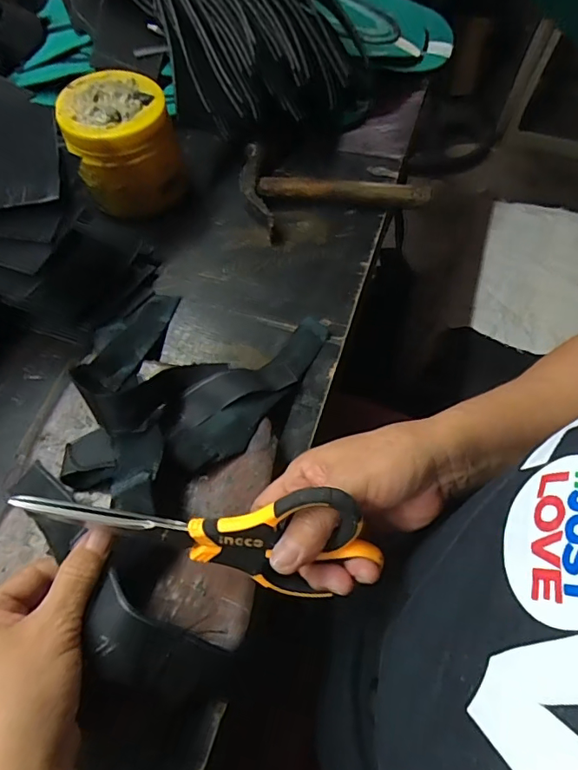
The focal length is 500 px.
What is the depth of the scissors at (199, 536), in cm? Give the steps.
Edges: (18, 508), (352, 499)
Real size across the line of sight ≈ 18.8 cm
Size in pixels = √((352 - 18)² + (508 - 499)²) = 334 px
Distance from the camera = focal length × real size / size in pixels = 500 × 18.8 / 334 = 28.1 cm
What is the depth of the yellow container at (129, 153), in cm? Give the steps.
Edges: (98, 71), (144, 217)
Real size across the line of sight ≈ 14.6 cm
Size in pixels = √((144 - 98)² + (217 - 71)²) = 153 px
Distance from the camera = focal length × real size / size in pixels = 500 × 14.6 / 153 = 47.7 cm
